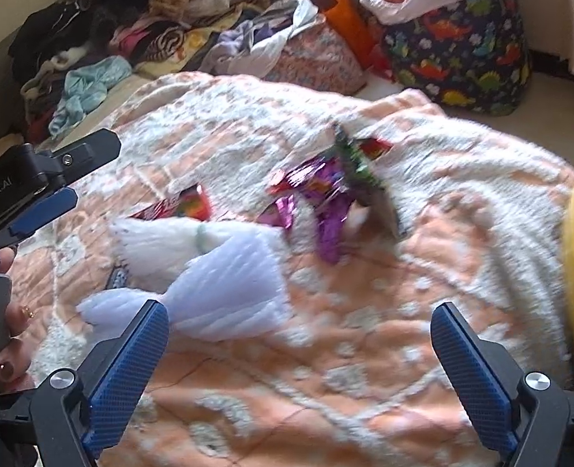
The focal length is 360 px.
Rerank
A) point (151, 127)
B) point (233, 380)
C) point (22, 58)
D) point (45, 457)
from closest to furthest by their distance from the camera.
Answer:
point (45, 457) < point (233, 380) < point (151, 127) < point (22, 58)

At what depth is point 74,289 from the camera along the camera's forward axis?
1.036 ft

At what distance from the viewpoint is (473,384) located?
0.077 m

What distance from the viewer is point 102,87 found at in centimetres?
110.1

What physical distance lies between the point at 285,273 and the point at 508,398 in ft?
0.617

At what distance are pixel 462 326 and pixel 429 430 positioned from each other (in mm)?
95

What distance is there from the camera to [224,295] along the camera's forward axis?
207mm

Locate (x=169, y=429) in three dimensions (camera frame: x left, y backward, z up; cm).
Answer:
(7.2, -18.4, -12.0)

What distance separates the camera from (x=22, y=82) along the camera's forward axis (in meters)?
1.296

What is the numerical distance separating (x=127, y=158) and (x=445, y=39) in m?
0.908

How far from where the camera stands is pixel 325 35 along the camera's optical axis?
1.265 m

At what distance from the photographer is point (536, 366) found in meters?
0.154

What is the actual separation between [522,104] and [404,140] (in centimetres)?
105.2

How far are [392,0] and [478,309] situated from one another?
101.0cm

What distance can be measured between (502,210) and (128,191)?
393 millimetres

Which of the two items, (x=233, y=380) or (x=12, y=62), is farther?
(x=12, y=62)

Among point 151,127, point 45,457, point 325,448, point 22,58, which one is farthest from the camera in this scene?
point 22,58

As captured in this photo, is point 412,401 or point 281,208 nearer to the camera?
point 412,401

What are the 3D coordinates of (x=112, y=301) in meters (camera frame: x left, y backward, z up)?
(0.114, -0.209, -0.046)

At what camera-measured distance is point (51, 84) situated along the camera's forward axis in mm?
1194

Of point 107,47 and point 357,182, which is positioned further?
point 107,47

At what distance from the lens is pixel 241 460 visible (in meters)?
0.163

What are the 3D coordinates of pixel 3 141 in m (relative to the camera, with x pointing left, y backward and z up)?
(1.581, -1.444, 0.470)
